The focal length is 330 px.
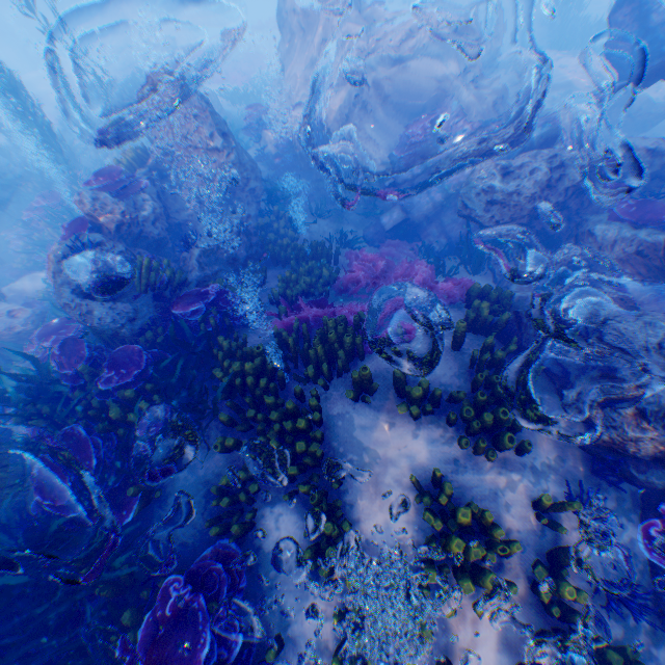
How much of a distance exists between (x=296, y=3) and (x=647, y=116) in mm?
15502

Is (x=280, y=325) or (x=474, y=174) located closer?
(x=280, y=325)

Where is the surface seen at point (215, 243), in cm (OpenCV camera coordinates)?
(-281, -214, 799)

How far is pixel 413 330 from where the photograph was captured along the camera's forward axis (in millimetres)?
6602

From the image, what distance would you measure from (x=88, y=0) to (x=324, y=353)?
166 ft

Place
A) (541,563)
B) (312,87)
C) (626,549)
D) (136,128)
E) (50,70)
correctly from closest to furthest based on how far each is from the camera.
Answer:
1. (541,563)
2. (626,549)
3. (312,87)
4. (136,128)
5. (50,70)

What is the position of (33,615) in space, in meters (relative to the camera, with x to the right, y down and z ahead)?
(-3.77, 3.58, 4.20)

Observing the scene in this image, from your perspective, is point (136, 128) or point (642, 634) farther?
point (136, 128)

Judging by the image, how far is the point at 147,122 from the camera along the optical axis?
20.9m

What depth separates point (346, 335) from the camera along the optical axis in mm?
5934

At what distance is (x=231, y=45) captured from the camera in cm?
2980

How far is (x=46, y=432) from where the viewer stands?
582 cm

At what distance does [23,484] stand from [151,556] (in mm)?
2820

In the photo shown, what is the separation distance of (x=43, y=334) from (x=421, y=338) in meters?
9.07

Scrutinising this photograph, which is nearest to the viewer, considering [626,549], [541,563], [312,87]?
[541,563]

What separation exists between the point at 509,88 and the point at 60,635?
57.8ft

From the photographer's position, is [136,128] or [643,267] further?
[136,128]

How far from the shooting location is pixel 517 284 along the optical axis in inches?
314

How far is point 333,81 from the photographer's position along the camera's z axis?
13.6 meters

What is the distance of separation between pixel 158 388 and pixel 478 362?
5.39 metres

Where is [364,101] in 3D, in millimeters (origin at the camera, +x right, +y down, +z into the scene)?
(1148, -8376, 12047)

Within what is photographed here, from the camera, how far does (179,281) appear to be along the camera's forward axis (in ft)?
23.4

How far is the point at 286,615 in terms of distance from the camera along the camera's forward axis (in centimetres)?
431
